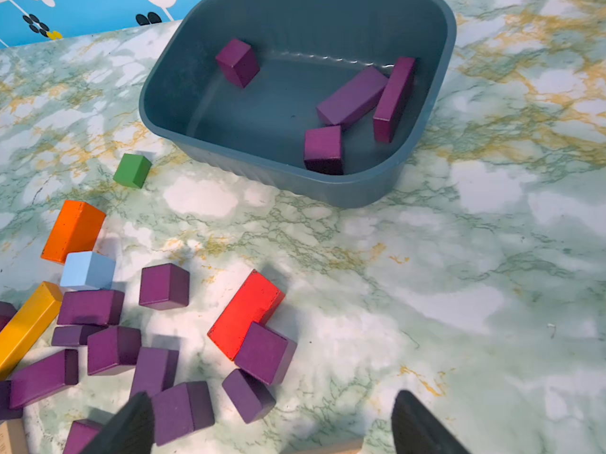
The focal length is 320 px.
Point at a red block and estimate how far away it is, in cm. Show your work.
Pixel: (257, 300)
Endpoints: (220, 349), (269, 282)
Apparent span = √((269 − 220)² + (349 − 282)²) = 83 px
True span ≈ 5.9 cm
Distance from the camera = focal length × true span / apparent span = 320 × 5.9 / 83 = 22.7 cm
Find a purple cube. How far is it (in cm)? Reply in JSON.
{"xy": [184, 414], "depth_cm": 21.2}
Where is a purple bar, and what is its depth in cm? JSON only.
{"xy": [396, 95], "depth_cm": 25.1}
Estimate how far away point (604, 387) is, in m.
0.181
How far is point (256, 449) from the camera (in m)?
0.219
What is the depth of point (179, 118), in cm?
32.5
